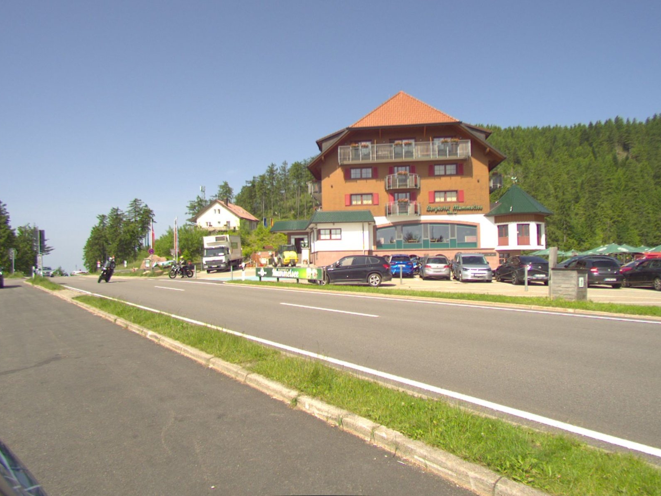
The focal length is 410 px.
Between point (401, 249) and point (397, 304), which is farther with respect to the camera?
point (401, 249)

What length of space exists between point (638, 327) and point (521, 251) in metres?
39.4

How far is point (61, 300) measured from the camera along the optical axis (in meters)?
15.2

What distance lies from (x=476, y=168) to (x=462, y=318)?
3917cm

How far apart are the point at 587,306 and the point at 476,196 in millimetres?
36650

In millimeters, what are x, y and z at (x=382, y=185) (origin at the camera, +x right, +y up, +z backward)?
(5790, 6755, -45784)

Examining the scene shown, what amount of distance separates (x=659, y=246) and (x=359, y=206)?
31259mm

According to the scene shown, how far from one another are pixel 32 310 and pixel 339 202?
1420 inches

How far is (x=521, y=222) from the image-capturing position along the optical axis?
42623mm

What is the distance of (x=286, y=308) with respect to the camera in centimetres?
1116

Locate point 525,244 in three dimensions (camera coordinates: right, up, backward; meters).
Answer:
(20.04, 0.40, -42.62)

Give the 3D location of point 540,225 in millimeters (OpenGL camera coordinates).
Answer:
(22180, 2351, -43631)

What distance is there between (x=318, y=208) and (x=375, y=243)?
33.1 feet

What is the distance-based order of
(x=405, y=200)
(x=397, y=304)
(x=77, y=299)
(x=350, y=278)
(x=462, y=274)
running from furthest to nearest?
(x=405, y=200) → (x=462, y=274) → (x=350, y=278) → (x=77, y=299) → (x=397, y=304)

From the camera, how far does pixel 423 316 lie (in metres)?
9.44

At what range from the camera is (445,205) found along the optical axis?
147 feet

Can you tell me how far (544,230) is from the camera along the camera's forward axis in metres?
43.6

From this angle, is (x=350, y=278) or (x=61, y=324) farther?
(x=350, y=278)

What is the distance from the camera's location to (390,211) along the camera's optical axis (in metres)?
45.4

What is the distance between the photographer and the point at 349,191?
46.2 m

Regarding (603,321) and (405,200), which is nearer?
(603,321)

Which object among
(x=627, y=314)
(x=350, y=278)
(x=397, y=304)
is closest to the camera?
(x=627, y=314)

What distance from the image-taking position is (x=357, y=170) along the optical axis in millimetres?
49001
